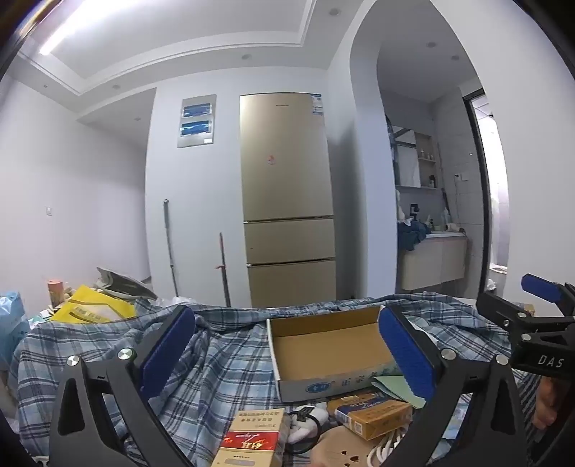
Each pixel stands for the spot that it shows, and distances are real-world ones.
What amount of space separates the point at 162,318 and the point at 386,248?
55.01 inches

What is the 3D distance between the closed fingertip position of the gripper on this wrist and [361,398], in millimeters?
180

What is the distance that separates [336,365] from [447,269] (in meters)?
1.746

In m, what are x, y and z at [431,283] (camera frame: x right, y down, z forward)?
(1.176, 0.332, 1.501)

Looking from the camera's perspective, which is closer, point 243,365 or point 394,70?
point 243,365

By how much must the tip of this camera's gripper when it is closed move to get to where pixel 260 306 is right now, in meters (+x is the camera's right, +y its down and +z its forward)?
(-0.165, 0.352, 1.157)

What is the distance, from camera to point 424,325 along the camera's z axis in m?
0.372

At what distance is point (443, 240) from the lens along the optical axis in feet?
4.695

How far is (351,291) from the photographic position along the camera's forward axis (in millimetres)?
1690

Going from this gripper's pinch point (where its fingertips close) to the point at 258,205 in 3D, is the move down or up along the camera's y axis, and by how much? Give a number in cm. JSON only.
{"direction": "up", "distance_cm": 24.5}

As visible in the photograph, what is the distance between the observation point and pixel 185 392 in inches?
8.78

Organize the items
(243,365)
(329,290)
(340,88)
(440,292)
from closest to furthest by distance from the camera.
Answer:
(243,365) < (329,290) < (340,88) < (440,292)

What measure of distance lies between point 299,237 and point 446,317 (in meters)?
0.978

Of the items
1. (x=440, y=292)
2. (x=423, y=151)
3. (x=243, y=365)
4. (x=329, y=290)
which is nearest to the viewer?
(x=243, y=365)

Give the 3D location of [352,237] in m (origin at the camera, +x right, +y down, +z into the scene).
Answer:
(0.495, -0.034, 1.636)

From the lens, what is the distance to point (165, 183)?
5.360 feet

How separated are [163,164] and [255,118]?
3.222 ft

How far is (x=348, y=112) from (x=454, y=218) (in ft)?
4.843

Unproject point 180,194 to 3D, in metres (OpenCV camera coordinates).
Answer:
(-0.888, -0.396, 1.658)

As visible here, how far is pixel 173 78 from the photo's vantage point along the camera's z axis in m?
1.521

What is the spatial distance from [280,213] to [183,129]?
1.247 m

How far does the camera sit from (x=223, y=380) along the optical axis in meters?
0.269

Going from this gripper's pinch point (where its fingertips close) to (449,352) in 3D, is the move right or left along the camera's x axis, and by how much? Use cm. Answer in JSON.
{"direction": "right", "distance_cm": 6.3}

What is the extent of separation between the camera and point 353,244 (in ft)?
5.387

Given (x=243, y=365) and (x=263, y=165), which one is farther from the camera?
(x=263, y=165)

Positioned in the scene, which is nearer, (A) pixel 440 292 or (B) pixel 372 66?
(B) pixel 372 66

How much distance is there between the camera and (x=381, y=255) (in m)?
1.415
